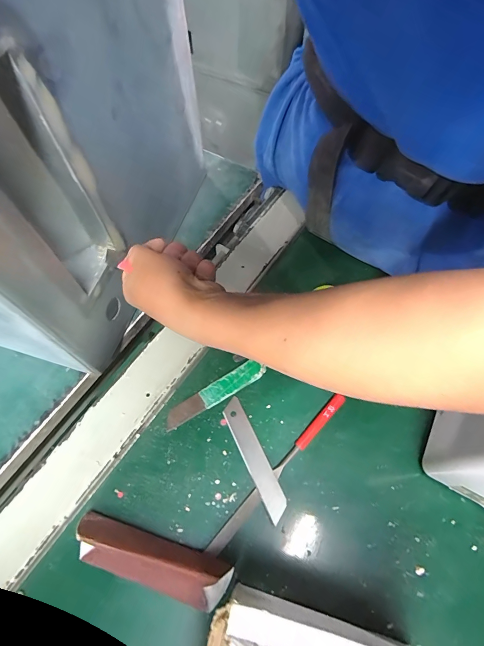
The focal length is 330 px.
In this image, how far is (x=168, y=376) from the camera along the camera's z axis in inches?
12.31

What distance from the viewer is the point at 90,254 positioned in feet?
0.989

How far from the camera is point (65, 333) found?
10.23 inches

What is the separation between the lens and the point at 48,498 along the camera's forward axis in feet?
0.879

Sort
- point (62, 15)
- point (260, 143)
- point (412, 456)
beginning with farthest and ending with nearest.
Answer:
point (260, 143)
point (412, 456)
point (62, 15)

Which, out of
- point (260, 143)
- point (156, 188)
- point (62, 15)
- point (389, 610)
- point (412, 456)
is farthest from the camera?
point (260, 143)

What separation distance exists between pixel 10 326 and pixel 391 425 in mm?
315

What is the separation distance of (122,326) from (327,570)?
276mm

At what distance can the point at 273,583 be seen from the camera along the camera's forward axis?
0.817 ft

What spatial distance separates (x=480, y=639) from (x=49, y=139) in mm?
439

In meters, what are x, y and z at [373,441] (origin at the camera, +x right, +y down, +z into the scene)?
(0.113, 0.102, 0.288)

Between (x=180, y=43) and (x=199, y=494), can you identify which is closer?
(x=199, y=494)

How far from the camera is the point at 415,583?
0.246 m

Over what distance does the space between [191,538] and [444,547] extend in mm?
195

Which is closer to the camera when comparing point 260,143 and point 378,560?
point 378,560

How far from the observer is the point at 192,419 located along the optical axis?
303 millimetres

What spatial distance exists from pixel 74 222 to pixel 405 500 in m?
0.354

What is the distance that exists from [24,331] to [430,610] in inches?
14.10

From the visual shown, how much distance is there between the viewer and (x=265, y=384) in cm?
31.6

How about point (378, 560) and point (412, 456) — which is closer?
point (378, 560)

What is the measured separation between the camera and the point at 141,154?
0.293m

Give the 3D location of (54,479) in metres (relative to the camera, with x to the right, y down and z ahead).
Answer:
(-0.153, 0.128, 0.274)

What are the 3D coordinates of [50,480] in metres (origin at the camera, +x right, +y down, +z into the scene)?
(-0.157, 0.128, 0.273)
